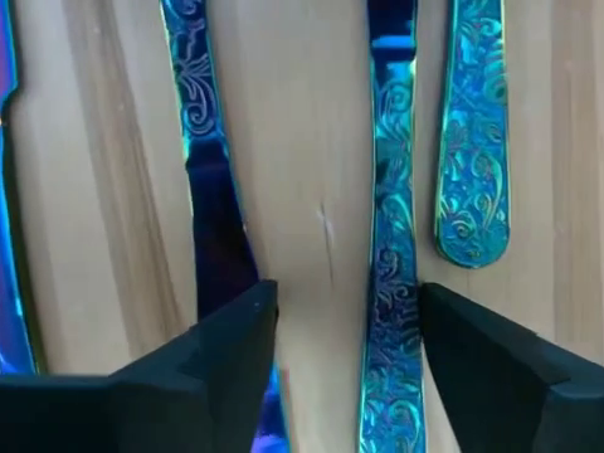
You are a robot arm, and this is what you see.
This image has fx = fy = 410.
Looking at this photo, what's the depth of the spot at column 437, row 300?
About 9.2 centimeters

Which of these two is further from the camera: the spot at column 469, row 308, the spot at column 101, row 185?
The spot at column 101, row 185

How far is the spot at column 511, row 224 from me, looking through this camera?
About 10.2 centimeters

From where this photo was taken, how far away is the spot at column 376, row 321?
About 10.5 centimeters

